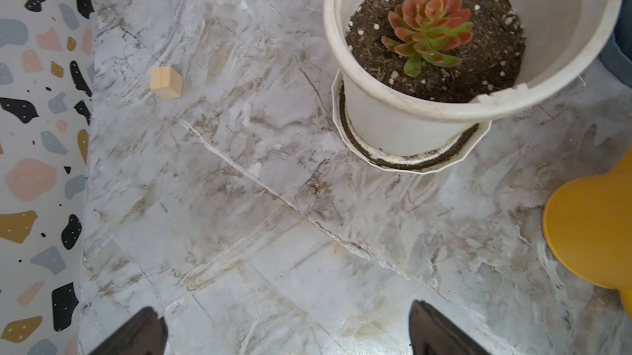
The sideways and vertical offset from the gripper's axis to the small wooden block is 16.0 cm left and 4.0 cm up.
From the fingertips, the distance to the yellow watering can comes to 28.8 cm.
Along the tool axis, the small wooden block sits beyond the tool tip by 29.1 cm.
